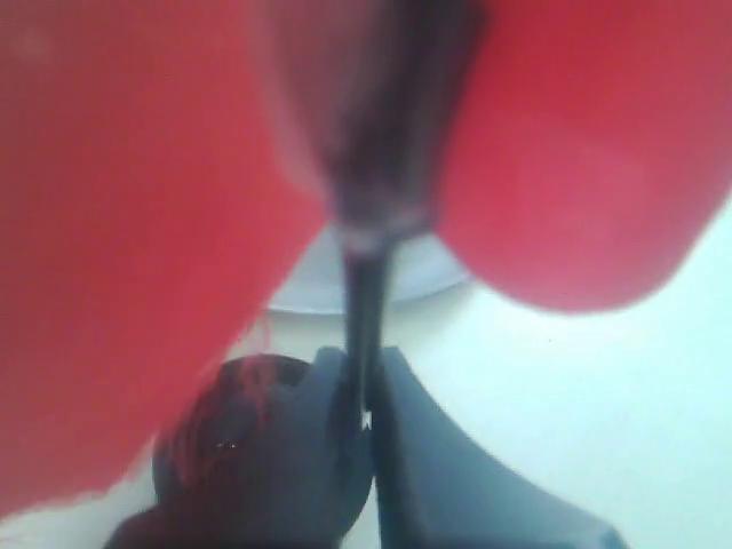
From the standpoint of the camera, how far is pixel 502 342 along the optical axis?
0.846 ft

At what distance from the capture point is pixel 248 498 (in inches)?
2.40

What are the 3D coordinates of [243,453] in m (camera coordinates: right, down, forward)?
(-0.016, 0.027, 0.074)

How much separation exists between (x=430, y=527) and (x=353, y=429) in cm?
4.6

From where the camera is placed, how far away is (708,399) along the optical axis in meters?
0.262

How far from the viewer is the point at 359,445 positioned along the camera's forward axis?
107mm

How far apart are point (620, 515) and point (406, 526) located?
0.624 ft

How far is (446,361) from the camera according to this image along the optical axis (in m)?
0.241

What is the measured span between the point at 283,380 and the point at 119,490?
5.8 cm

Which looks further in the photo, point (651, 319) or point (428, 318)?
point (651, 319)

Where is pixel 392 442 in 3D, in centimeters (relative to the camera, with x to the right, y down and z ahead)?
(0.4, 2.6, 7.8)

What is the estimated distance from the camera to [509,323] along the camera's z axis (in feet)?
0.880

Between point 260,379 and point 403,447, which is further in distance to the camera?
point 260,379

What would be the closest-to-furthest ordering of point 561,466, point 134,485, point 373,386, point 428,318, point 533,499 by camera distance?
point 533,499, point 373,386, point 134,485, point 561,466, point 428,318

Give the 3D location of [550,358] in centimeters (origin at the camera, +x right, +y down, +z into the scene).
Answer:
(8.5, 5.0, 25.8)

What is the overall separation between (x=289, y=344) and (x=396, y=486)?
0.164m

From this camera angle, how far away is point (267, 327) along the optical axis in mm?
230

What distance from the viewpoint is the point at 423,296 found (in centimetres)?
26.4

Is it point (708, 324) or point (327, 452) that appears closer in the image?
point (327, 452)

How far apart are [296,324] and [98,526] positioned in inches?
3.88

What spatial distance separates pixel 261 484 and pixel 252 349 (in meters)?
0.158

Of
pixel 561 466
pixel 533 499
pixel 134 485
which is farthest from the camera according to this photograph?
pixel 561 466

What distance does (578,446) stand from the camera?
226 millimetres
